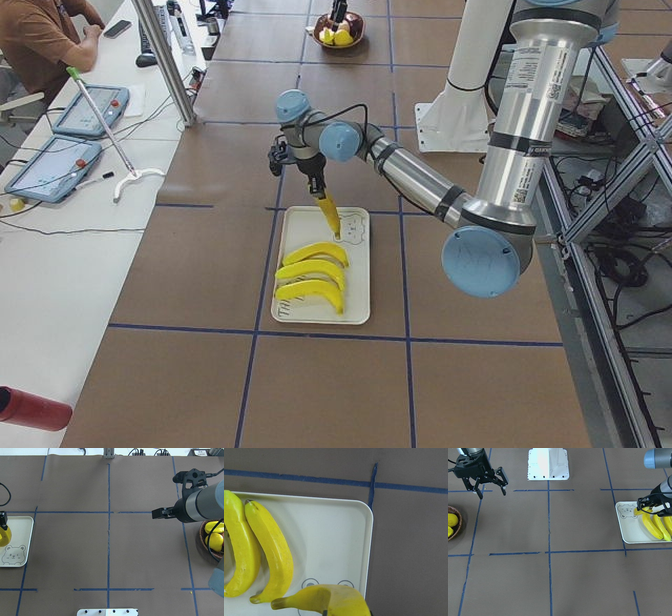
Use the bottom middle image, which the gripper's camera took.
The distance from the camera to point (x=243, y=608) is 12.6 inches.
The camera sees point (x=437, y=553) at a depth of 12.6 inches.
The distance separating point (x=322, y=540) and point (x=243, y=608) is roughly 8.3 inches.
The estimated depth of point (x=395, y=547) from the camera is 12.4 inches.
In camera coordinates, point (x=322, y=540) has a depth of 12.0 inches.
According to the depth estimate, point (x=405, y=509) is 12.0 inches from the camera.
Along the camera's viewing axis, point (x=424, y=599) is 13.2 inches out.
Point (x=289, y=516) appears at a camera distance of 11.7 inches.
